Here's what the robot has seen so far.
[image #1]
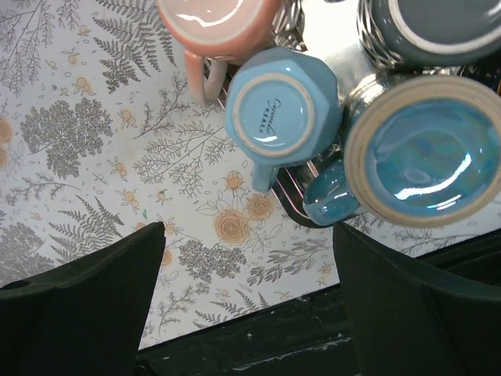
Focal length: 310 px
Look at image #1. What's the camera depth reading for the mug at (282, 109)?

17.3 centimetres

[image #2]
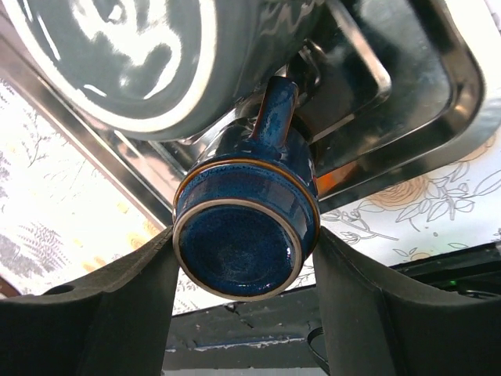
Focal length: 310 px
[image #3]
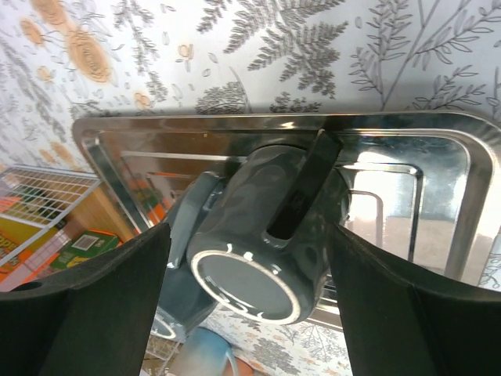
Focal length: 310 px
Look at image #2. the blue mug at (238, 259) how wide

5.9 centimetres

